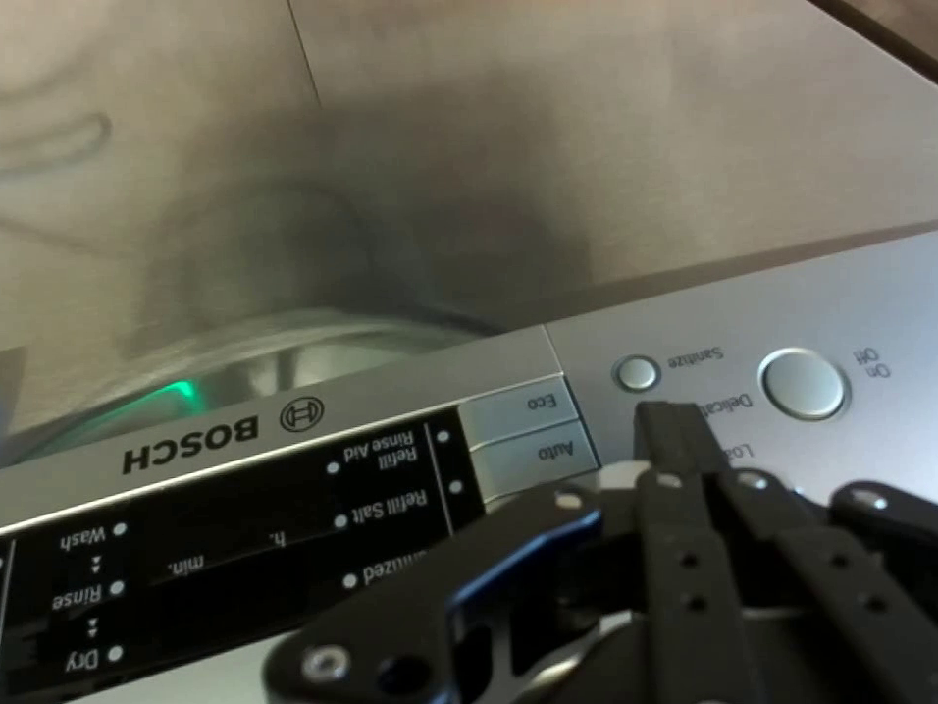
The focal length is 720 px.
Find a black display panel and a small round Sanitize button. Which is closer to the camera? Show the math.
Black display panel: at (234, 551), depth ≈ 17.0 cm
Small round Sanitize button: at (638, 374), depth ≈ 19.3 cm
Compare the depths: 17.0 < 19.3
Answer: black display panel
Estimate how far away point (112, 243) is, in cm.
28.4
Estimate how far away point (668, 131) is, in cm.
29.8
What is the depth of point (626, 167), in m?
0.283
